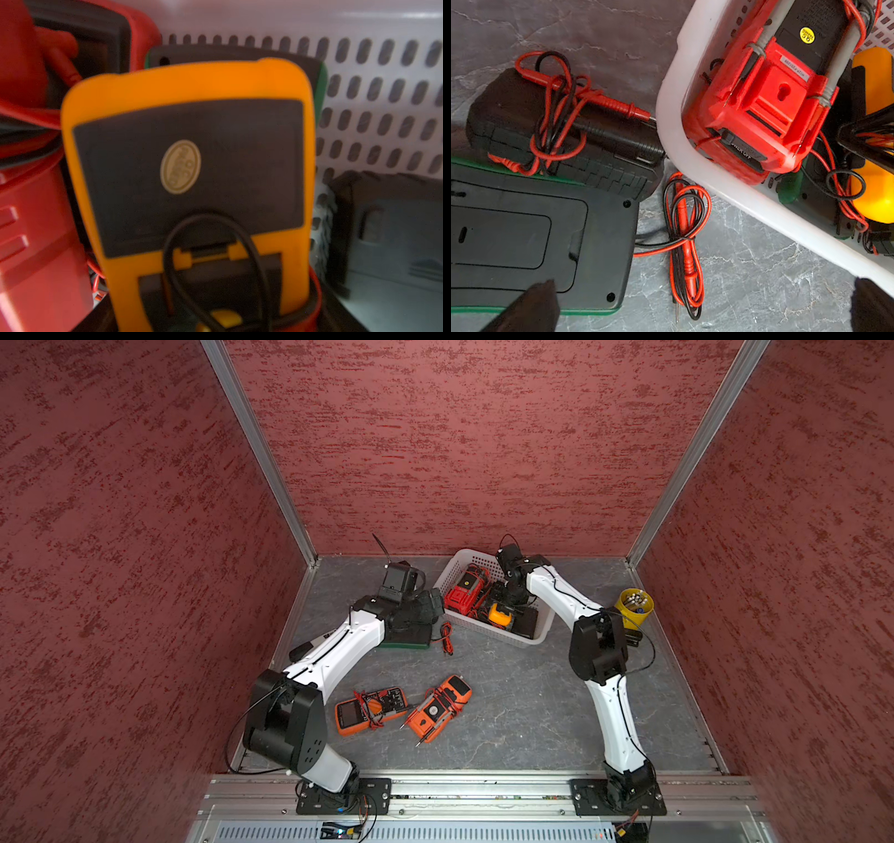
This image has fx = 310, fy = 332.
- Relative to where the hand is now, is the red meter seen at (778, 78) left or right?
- Right
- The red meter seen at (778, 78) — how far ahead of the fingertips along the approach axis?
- 13.3 centimetres
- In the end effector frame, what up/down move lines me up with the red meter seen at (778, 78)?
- 2.0 centimetres up
